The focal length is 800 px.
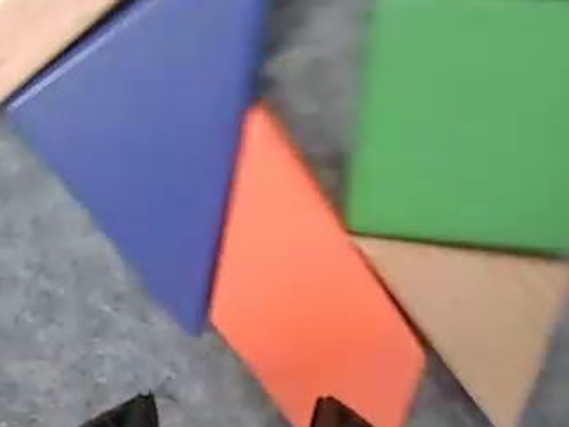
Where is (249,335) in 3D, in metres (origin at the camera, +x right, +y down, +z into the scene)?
(-0.006, 0.021, 0.136)

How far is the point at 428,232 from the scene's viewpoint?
12.9 cm

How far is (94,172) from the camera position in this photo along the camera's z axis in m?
0.120

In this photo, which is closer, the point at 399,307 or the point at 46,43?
the point at 46,43

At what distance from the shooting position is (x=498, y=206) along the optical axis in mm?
128

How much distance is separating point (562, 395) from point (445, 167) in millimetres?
56

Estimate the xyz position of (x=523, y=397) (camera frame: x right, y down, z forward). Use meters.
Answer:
(0.041, 0.032, 0.141)

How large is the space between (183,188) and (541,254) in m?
0.057

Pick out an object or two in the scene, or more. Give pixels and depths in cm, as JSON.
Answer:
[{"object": "orange parallelogram", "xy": [312, 296], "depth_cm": 13.3}, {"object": "green square", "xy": [498, 116], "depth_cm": 12.2}, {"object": "dark blue triangle", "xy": [162, 135], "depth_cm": 11.8}, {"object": "tan triangle", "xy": [488, 321], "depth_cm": 13.5}]

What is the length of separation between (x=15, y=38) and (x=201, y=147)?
0.099ft

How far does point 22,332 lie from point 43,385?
0.012 m

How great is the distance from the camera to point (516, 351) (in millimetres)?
137

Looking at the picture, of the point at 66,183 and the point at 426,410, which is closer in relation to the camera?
the point at 66,183

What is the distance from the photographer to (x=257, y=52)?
0.115 meters

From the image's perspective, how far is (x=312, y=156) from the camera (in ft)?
0.429

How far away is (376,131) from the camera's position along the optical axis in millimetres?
122

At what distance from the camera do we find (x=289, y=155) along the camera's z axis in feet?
0.404
